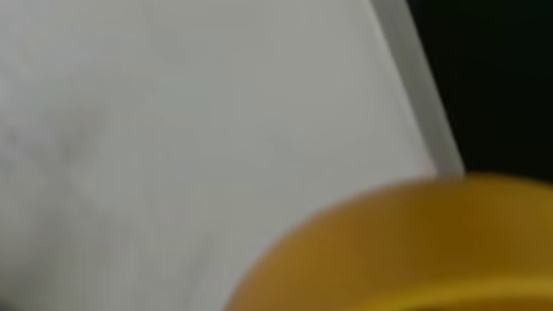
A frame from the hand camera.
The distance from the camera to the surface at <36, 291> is 50.6 cm.
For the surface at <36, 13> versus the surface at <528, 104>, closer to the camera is the surface at <36, 13>.
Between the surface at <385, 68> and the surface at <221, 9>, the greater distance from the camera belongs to the surface at <385, 68>.
